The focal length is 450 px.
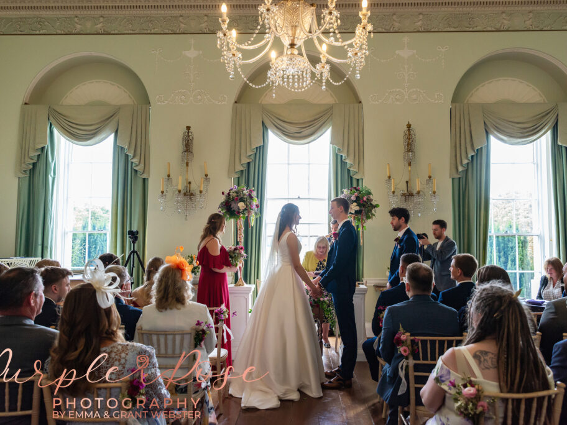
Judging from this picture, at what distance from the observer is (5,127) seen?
667 cm

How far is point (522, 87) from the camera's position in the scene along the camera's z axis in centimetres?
673

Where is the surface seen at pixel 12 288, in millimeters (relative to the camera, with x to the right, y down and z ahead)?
(-1193, 335, 2011)

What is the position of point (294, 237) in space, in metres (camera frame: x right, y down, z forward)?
(0.10, 0.23, 4.18)

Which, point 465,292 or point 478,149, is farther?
point 478,149

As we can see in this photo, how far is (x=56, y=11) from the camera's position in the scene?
21.7 ft

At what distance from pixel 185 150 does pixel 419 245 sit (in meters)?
3.43

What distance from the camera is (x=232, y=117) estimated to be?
6551 millimetres

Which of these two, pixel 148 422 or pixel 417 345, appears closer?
pixel 148 422

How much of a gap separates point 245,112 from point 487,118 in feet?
11.4

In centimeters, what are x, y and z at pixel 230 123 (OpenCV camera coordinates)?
(-76, -128, 655)

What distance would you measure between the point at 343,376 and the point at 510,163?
453 centimetres

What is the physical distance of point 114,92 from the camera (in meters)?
6.98

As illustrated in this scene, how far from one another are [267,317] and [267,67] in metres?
4.21

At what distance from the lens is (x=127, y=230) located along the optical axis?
6607 millimetres

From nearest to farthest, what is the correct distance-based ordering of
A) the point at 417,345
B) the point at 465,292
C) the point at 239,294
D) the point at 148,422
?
the point at 148,422 < the point at 417,345 < the point at 465,292 < the point at 239,294

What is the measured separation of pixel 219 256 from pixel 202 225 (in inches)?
64.9

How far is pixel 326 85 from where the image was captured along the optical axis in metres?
6.95

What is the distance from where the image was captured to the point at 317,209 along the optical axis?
22.9ft

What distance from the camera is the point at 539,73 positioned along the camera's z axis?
22.1 feet

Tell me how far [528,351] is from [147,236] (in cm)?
553

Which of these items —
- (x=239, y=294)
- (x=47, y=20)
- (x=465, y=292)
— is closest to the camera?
(x=465, y=292)
